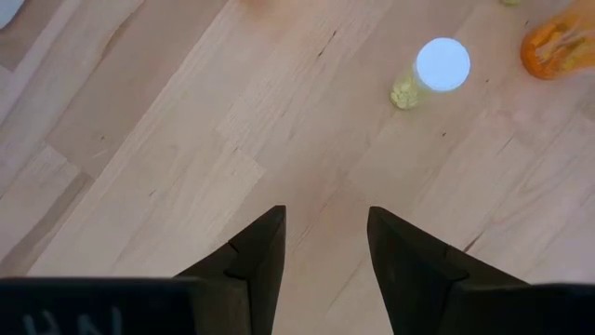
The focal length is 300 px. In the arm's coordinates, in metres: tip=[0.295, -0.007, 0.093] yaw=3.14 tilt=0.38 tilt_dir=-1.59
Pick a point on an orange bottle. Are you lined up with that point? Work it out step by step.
Orange bottle: at (559, 45)
Where the gripper would land: (314, 202)
Gap right in the image ≈ 0.160 m
Gap up in the image ≈ 0.102 m
Image right, in the arm's axes = (cos(yaw), sin(yaw)) = (cos(3.14), sin(3.14)) = (-1.000, 0.002)
Image up, in the arm's axes = (-sin(yaw), cos(yaw)) = (-0.002, -1.000)
Move = gap right * image right + gap up * image up = 0.160 * (-1.000, 0.002) + 0.102 * (-0.002, -1.000) = (-0.160, -0.102) m
Goal = tip + move = (0.295, -0.007) + (-0.160, -0.102) = (0.135, -0.109) m
Distance to move = sqrt((-0.160)^2 + (-0.102)^2) = 0.190 m
Lined up (within 0.02 m)? 0.190 >= 0.02, so no
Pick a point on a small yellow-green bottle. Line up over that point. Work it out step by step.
Small yellow-green bottle: at (437, 74)
Where the gripper would land: (314, 202)
Gap right in the image ≈ 0.058 m
Gap up in the image ≈ 0.067 m
Image right, in the arm's axes = (cos(yaw), sin(yaw)) = (cos(3.14), sin(3.14)) = (-1.000, 0.002)
Image up, in the arm's axes = (-sin(yaw), cos(yaw)) = (-0.002, -1.000)
Move = gap right * image right + gap up * image up = 0.058 * (-1.000, 0.002) + 0.067 * (-0.002, -1.000) = (-0.058, -0.067) m
Goal = tip + move = (0.295, -0.007) + (-0.058, -0.067) = (0.237, -0.074) m
Distance to move = sqrt((-0.058)^2 + (-0.067)^2) = 0.089 m
Lined up before the move (within 0.02 m)? 0.089 >= 0.02, so no
